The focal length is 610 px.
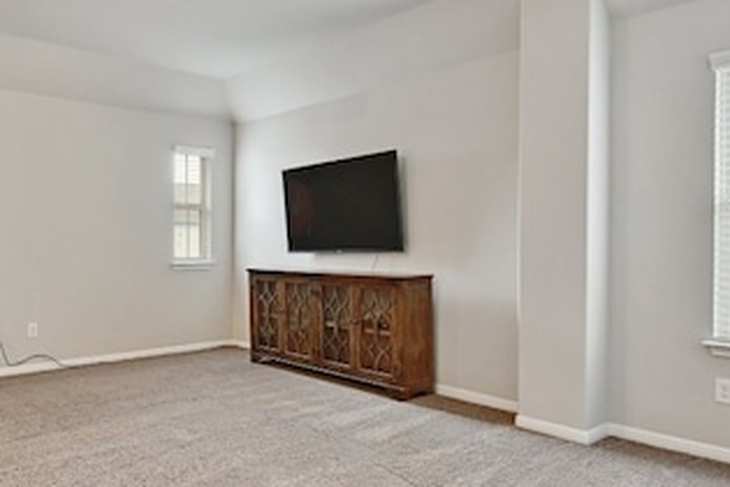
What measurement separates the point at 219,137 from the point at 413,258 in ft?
8.85

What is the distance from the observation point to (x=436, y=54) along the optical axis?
455cm

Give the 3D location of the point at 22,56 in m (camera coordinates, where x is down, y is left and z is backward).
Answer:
(-1.47, 2.71, -4.49)

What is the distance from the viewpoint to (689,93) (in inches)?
141

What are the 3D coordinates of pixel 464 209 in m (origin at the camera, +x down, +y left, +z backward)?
(-0.24, -0.68, -4.57)

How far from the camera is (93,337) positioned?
210 inches

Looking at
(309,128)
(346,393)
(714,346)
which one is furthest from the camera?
(309,128)

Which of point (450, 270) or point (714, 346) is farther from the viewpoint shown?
point (450, 270)

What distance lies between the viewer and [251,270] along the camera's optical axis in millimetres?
5722

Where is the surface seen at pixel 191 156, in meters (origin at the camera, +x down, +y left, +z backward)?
(-0.91, 1.84, -6.21)

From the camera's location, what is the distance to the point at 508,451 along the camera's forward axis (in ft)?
11.2

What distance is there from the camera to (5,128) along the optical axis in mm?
4742

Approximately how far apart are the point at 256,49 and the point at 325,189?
1.30m

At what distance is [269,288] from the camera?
5500 mm

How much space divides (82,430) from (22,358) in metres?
1.87

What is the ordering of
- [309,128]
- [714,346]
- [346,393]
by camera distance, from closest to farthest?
[714,346] < [346,393] < [309,128]

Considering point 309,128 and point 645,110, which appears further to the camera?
point 309,128

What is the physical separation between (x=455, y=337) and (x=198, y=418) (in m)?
1.95

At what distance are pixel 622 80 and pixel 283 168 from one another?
10.1ft

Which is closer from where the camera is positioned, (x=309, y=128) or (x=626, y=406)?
(x=626, y=406)

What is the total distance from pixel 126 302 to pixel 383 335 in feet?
8.50

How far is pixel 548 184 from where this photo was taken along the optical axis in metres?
3.80

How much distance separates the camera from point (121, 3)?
3.90 metres
